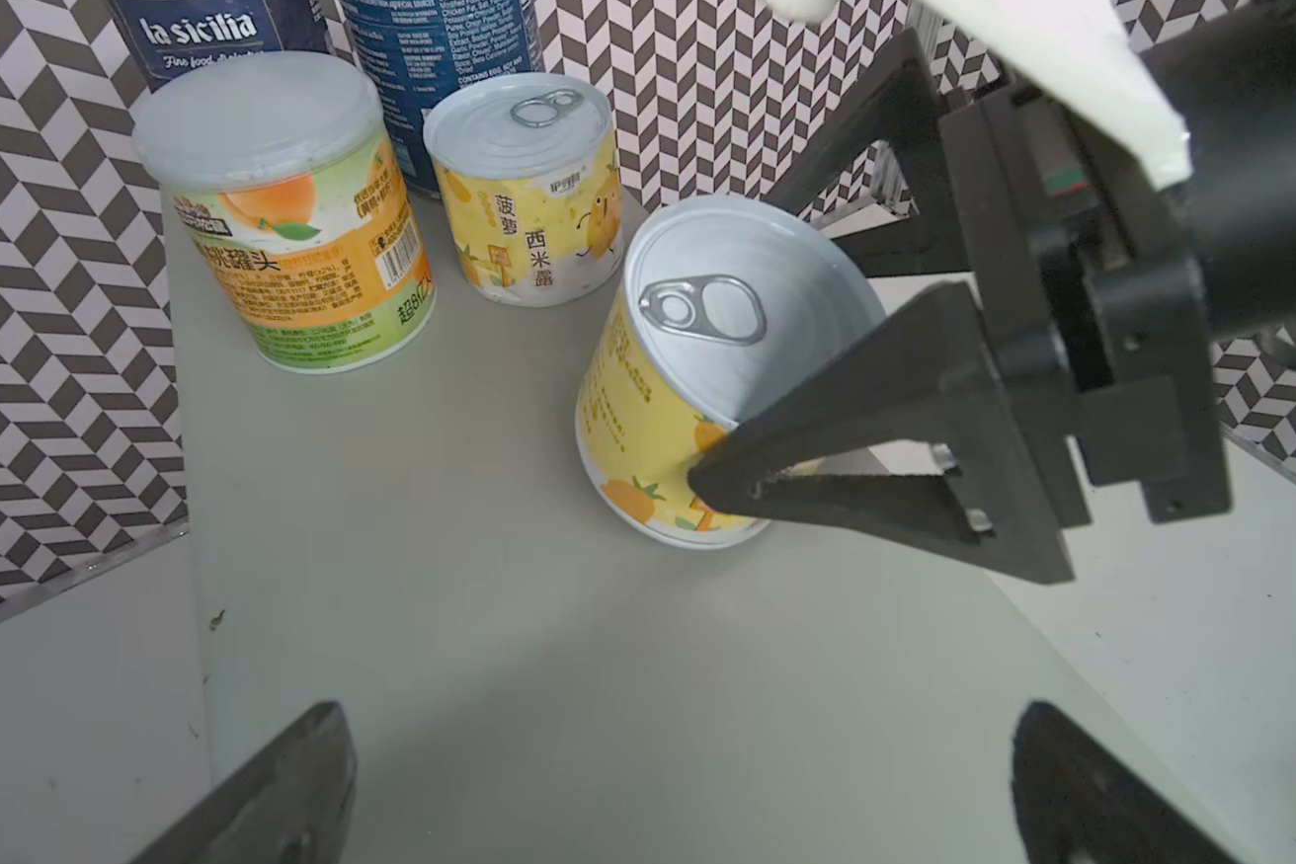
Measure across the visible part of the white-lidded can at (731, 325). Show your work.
True size ≈ 9.2 cm
Opposite edges: (622, 516), (794, 216)
Size in pixels = √((794 − 622)² + (516 − 216)²) = 346 px
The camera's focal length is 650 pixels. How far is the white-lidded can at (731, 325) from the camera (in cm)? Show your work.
Distance = focal length × true size / size in pixels = 650 × 9.2 / 346 = 17.3 cm
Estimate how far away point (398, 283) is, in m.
0.259
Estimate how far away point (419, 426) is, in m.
0.243
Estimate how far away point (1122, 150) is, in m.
0.105
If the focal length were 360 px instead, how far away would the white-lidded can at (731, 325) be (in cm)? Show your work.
Distance = focal length × true size / size in pixels = 360 × 9.2 / 346 = 9.6 cm
